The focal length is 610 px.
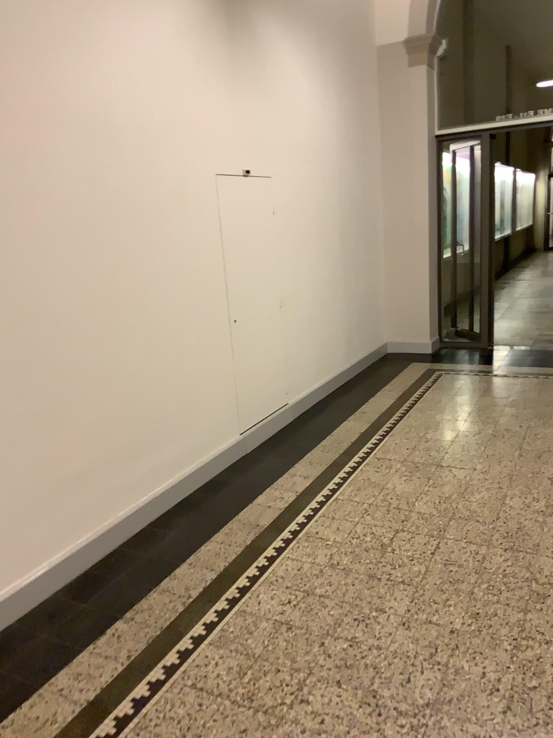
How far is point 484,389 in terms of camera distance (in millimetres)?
4824

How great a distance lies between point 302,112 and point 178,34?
155cm

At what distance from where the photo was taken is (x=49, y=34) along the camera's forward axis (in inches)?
96.9

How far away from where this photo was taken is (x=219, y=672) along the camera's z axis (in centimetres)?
203

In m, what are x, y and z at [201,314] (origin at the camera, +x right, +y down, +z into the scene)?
(-0.43, -0.27, 3.53)

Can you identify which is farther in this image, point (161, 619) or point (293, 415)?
point (293, 415)

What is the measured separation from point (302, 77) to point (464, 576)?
3.69 m

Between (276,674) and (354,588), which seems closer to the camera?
(276,674)

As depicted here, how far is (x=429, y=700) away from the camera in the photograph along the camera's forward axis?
186 centimetres

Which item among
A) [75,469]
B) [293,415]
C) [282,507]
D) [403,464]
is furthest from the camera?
[293,415]

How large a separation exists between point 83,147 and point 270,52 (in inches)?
79.7

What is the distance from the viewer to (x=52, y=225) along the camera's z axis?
8.26 ft

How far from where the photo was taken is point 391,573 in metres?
2.52

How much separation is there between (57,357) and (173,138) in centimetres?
136

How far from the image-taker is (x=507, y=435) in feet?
12.8

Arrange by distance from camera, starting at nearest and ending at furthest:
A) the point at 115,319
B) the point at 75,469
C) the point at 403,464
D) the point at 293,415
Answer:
the point at 75,469 → the point at 115,319 → the point at 403,464 → the point at 293,415

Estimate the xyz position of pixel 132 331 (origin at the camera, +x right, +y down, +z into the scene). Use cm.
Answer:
(-70, -14, 301)

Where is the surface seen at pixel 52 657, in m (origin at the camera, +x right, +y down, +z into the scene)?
(-0.79, 1.05, 2.16)

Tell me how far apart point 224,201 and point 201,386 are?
3.67ft

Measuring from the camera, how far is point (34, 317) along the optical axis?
2.45 meters

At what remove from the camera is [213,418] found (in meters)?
3.69

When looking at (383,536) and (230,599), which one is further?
(383,536)

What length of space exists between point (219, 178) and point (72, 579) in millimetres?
2304
